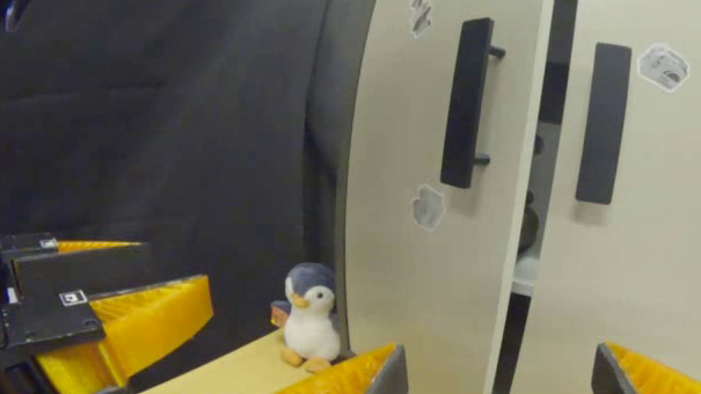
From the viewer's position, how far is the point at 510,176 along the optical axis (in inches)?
9.73

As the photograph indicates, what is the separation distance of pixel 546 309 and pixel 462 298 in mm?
77

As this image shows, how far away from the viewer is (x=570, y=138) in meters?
0.250

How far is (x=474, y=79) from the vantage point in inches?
10.37

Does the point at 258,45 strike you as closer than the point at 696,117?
No

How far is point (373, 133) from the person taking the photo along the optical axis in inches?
15.62

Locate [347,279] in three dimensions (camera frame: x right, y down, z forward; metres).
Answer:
(-0.009, 0.116, 0.462)

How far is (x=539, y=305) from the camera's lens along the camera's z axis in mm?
281

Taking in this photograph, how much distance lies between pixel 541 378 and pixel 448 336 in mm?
109

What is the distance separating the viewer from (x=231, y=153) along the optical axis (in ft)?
3.289

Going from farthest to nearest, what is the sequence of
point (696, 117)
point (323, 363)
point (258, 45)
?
point (258, 45)
point (323, 363)
point (696, 117)

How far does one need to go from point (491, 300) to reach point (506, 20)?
10.07 inches

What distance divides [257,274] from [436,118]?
0.919 metres

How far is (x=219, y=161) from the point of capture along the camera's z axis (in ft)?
3.237

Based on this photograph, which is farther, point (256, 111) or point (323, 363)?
point (256, 111)

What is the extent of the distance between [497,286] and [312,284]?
0.435m

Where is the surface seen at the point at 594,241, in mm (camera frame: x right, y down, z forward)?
(193, 42, 248)

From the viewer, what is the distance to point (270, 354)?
68.6 cm

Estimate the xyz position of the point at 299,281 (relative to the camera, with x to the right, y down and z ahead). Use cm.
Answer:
(-10.0, 16.6, 65.7)

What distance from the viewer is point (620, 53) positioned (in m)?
0.214

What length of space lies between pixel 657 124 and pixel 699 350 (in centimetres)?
24.2

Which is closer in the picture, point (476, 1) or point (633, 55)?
point (633, 55)

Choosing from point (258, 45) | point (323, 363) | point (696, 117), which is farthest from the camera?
point (258, 45)
